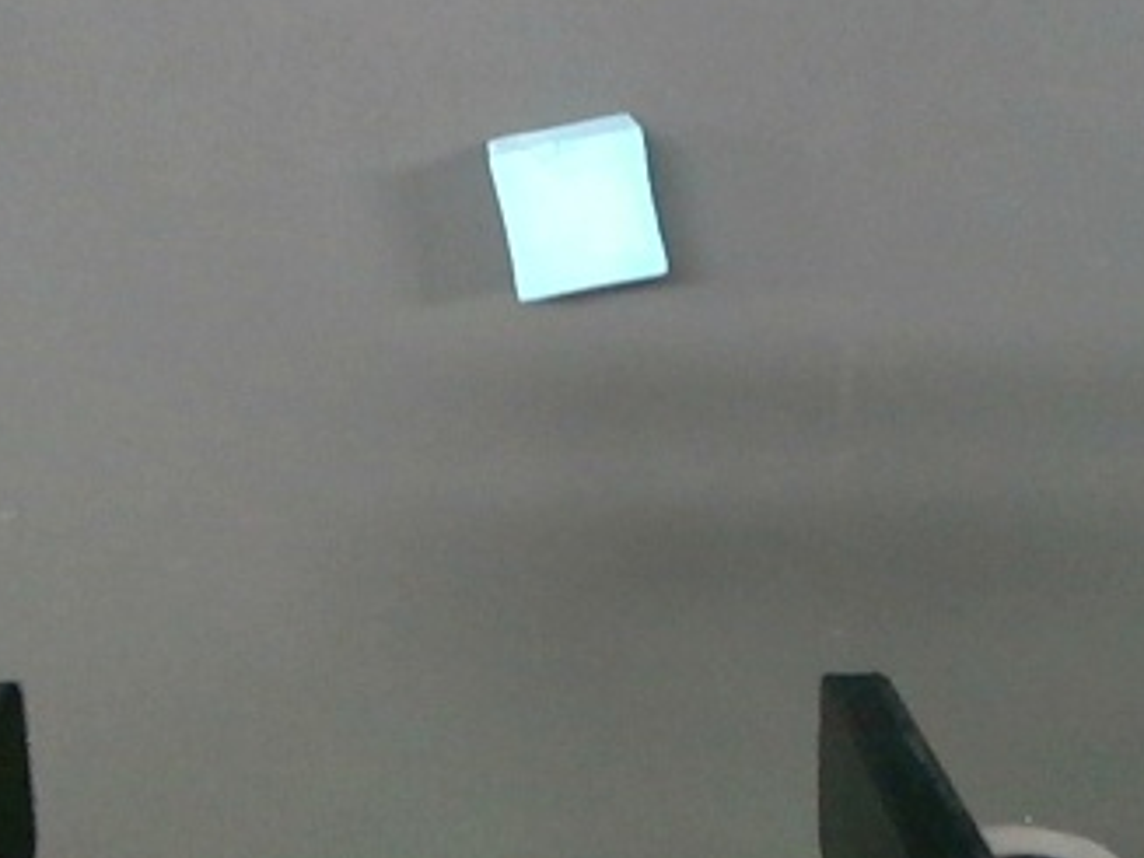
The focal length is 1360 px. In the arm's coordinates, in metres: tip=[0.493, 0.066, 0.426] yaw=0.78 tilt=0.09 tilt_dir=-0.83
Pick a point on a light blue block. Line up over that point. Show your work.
Light blue block: at (568, 183)
Spot straight below the gripper: (494, 220)
Gap right in the image ≈ 0.032 m
Gap up in the image ≈ 0.022 m
Image right, in the arm's axes = (cos(yaw), sin(yaw)) = (cos(0.78), sin(0.78)) = (0.711, 0.703)
Image up, in the arm's axes = (-sin(yaw), cos(yaw)) = (-0.703, 0.711)
Move = gap right × image right + gap up × image up = 0.032 × (0.711, 0.703) + 0.022 × (-0.703, 0.711) = (0.007, 0.038) m
Goal = tip + move = (0.493, 0.066) + (0.007, 0.038) = (0.500, 0.104) m
Distance to move = √(0.007² + 0.038²) = 0.039 m
Already lined up (within 0.02 m)? 0.039 ≥ 0.02, so no
